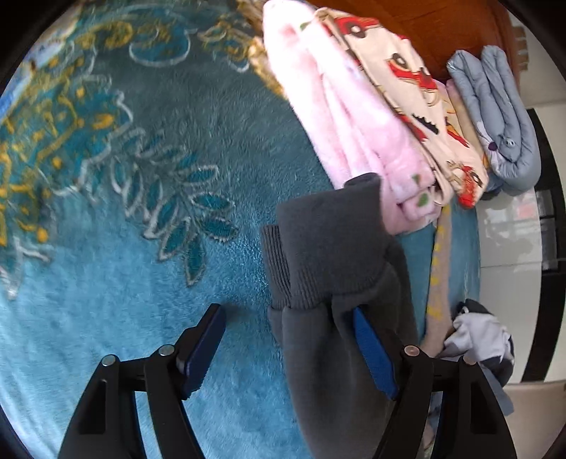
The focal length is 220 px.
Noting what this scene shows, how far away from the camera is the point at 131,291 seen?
0.309 ft

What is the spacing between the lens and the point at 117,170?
0.308 feet

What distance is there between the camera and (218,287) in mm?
125

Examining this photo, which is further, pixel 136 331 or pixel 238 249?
pixel 238 249

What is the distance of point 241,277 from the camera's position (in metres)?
0.135

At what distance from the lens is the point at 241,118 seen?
148mm

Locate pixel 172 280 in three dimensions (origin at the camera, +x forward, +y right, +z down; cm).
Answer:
(11.0, -6.4, 2.2)

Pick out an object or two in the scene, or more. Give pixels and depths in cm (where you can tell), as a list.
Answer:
- teal flowered blanket (141, 247): 10.1 cm
- folded pink blanket (353, 123): 17.6 cm
- grey-blue quilt (495, 117)
- orange wooden cabinet (442, 28)

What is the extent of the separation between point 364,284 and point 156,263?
0.119m

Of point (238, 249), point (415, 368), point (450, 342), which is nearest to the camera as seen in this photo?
point (415, 368)

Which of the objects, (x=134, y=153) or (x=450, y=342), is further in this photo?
(x=450, y=342)

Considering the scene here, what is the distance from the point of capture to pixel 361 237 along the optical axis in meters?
0.113

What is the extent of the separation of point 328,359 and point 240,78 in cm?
23.3

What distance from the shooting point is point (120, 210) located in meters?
0.095

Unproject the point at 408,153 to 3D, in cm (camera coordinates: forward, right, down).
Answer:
(16.4, 11.3, -8.2)

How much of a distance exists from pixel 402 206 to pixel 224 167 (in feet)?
0.541

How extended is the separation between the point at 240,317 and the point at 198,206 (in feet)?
0.248

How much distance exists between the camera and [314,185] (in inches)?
7.21
